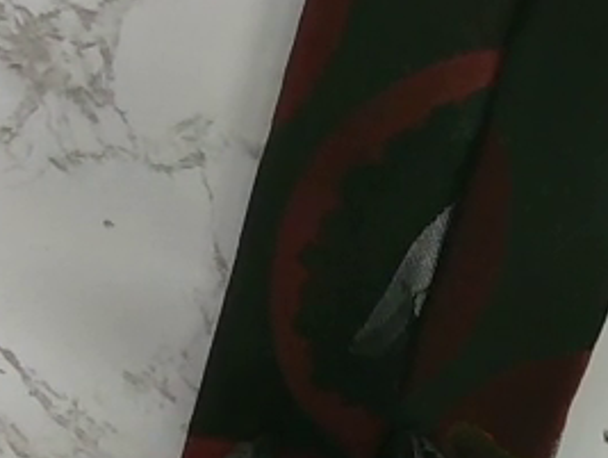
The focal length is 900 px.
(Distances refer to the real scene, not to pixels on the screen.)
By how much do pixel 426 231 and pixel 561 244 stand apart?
0.063ft

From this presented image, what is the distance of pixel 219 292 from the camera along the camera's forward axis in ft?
0.49

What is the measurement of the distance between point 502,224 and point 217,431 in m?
0.06

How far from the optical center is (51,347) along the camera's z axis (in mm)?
159

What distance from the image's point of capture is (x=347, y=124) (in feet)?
0.42

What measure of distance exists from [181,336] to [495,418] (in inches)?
2.14

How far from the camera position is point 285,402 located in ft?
0.46

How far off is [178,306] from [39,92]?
0.04 meters

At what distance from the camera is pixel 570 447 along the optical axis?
0.14m

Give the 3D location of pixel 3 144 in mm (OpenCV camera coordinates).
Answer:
(-49, -13, 149)

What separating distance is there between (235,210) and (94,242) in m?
0.03

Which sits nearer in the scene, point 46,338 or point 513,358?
point 513,358

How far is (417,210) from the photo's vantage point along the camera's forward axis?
0.424ft

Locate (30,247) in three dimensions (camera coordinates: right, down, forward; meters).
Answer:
(-0.046, 0.003, 0.154)

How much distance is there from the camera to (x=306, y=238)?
134 millimetres

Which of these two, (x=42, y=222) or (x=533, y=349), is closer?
(x=533, y=349)

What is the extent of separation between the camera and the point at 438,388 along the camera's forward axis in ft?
0.45

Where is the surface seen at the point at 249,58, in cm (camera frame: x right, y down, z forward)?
(-0.8, -2.5, 13.5)

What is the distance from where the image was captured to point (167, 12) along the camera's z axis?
0.14 meters

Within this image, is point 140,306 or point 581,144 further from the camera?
point 140,306
